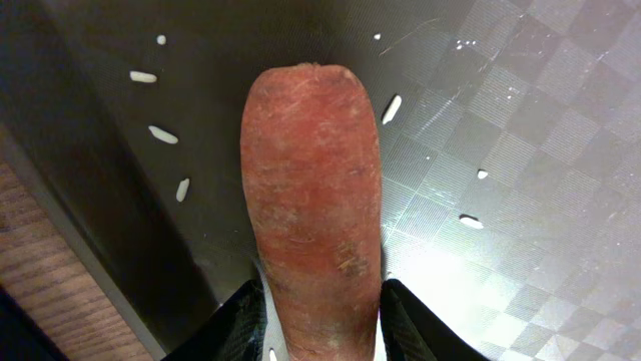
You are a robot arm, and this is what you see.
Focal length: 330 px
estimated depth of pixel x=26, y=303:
3.6 in
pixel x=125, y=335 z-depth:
3.9 in
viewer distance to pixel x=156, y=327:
3.8 in
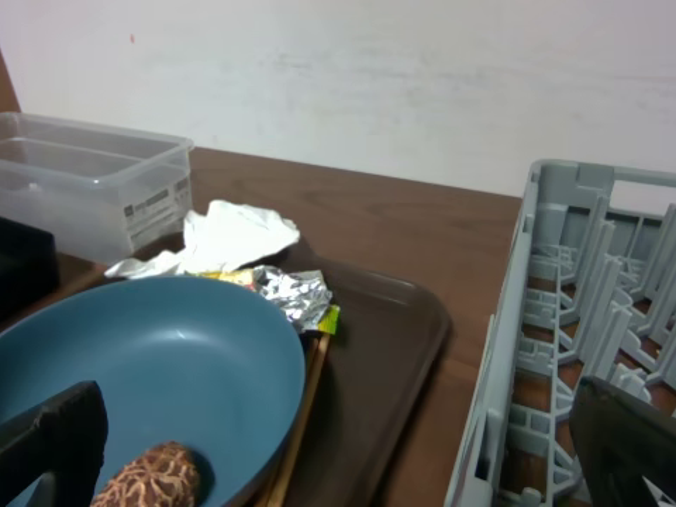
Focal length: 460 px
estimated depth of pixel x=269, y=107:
27.0 in
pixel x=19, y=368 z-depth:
11.4 in
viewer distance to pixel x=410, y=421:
11.6 in
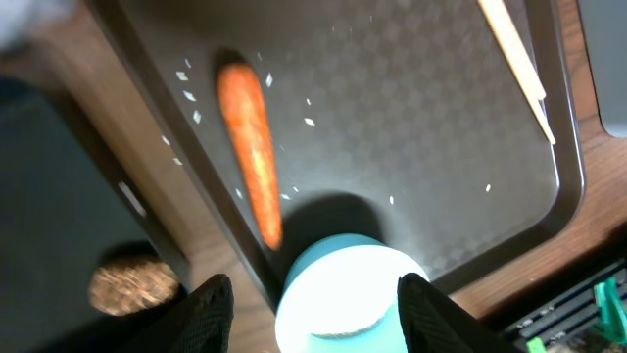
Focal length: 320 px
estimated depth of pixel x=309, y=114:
9.4 in
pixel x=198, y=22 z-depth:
8.2 in
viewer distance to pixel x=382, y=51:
9.3 in
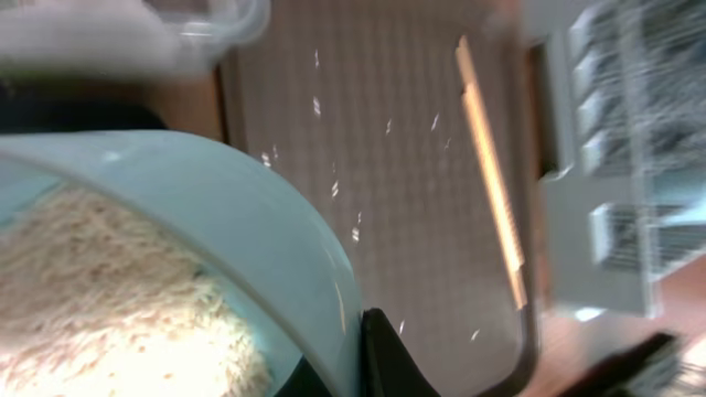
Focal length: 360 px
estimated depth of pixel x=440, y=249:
13.4 in
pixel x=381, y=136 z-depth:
12.1 in
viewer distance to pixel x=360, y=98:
11.8 in
